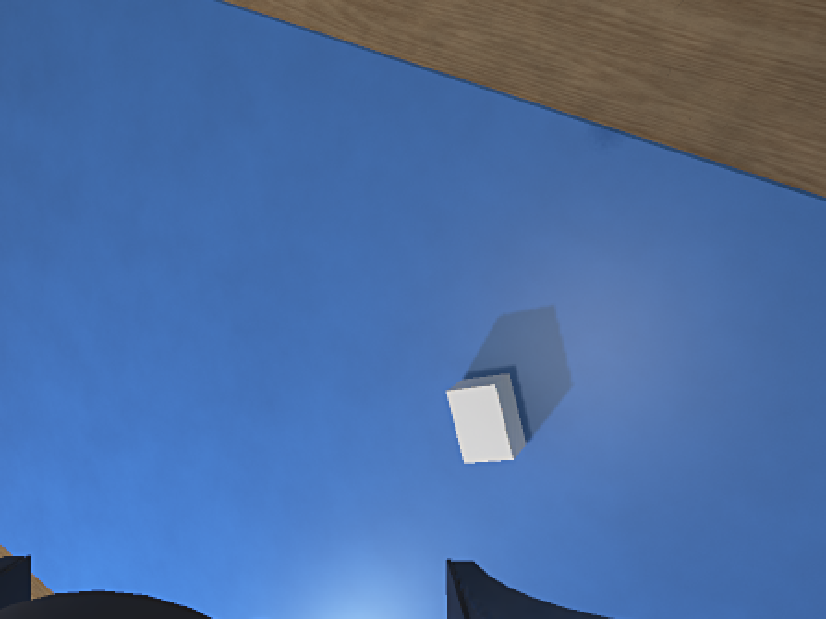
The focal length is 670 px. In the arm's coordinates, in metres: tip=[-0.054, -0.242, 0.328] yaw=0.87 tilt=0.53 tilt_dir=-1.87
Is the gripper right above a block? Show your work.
Block: pixel (486, 418)
Going straight down, the gripper lands at: (563, 327)
Offset right in the picture ≈ -0.037 m
Offset up in the picture ≈ -0.055 m
Picture right, in the arm's axes = (cos(yaw), sin(yaw)) = (cos(0.87), sin(0.87)) = (0.645, 0.764)
Picture up, in the arm's axes = (-sin(yaw), cos(yaw)) = (-0.764, 0.645)
Move = offset right * picture right + offset up * picture up = -0.037 * (0.645, 0.764) + (-0.055) * (-0.764, 0.645) = (0.018, -0.064) m
New position = tip + move = (-0.054, -0.242) + (0.018, -0.064) = (-0.036, -0.306) m
Distance to move = sqrt(0.018^2 + (-0.064)^2) = 0.066 m
Lined up (within 0.02 m)? 0.066 >= 0.02, so no
